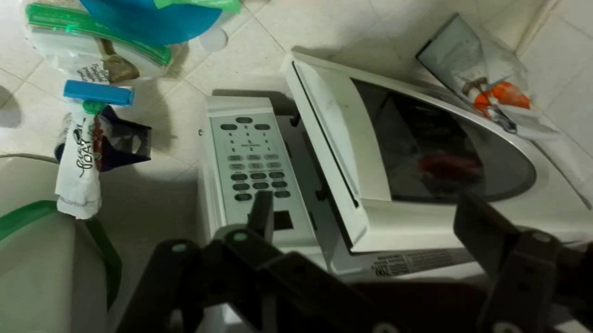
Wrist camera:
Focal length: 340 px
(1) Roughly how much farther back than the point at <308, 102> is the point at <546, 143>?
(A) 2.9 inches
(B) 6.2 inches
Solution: B
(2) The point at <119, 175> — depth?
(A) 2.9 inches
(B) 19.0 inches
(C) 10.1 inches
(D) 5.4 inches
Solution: B
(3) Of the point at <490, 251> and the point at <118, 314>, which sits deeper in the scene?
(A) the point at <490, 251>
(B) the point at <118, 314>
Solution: B
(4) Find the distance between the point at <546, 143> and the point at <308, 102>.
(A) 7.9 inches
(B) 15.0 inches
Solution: B
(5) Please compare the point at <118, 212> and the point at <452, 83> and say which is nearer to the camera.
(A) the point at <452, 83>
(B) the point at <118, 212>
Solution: A
